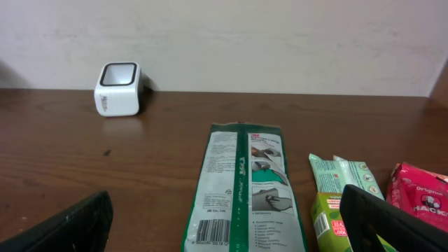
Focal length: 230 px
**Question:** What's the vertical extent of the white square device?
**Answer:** 85 mm

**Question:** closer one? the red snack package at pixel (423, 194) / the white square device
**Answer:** The red snack package

